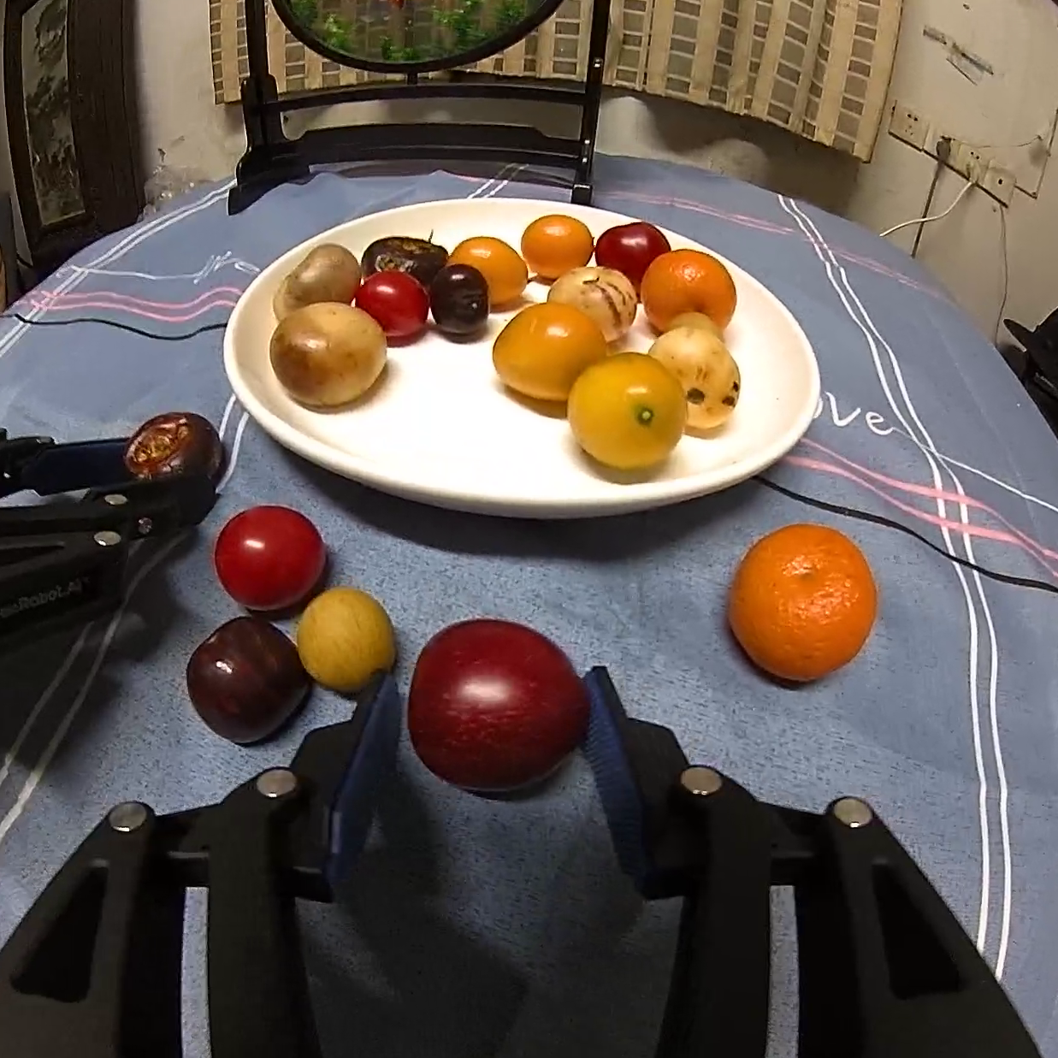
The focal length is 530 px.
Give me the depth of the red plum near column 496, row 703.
99 mm
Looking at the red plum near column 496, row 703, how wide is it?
38 mm
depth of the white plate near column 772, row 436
156 mm
